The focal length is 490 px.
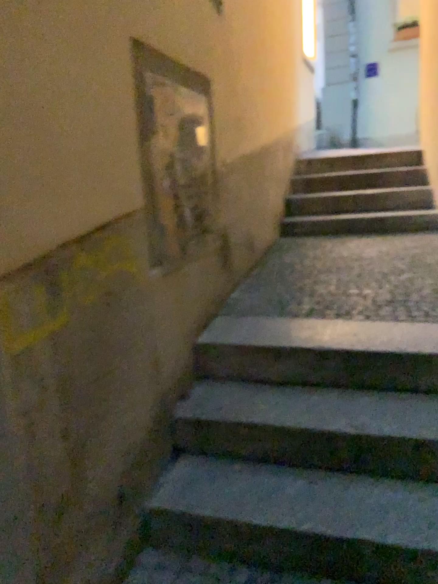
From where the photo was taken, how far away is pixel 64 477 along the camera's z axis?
1.35m

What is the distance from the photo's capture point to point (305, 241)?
412 centimetres

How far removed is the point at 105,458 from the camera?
157 cm

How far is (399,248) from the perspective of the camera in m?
3.60

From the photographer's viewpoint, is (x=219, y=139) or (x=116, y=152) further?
(x=219, y=139)

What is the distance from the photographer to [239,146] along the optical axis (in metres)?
3.45

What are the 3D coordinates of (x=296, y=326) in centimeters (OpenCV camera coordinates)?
(37, 19, 233)

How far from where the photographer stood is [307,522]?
62.7 inches

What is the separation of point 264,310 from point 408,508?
3.98 feet

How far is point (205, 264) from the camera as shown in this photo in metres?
2.69

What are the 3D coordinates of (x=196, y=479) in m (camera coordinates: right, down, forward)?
(-0.08, 0.72, 1.84)

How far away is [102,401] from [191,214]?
1170 mm

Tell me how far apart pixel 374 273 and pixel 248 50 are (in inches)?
79.5

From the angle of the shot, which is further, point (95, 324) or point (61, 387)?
point (95, 324)

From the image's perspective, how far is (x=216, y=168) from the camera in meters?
2.90

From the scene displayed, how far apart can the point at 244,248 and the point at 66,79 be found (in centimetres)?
228

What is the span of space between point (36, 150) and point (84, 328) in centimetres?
53

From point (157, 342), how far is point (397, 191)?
331cm

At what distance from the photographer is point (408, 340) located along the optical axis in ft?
6.80

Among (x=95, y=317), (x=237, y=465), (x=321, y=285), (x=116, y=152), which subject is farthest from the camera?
(x=321, y=285)

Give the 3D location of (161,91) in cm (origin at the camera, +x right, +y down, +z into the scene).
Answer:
(-23, -80, 203)

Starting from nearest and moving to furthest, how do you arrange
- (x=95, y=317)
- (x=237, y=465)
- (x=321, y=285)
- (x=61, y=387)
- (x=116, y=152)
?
(x=61, y=387) < (x=95, y=317) < (x=116, y=152) < (x=237, y=465) < (x=321, y=285)

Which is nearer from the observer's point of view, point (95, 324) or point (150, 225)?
point (95, 324)
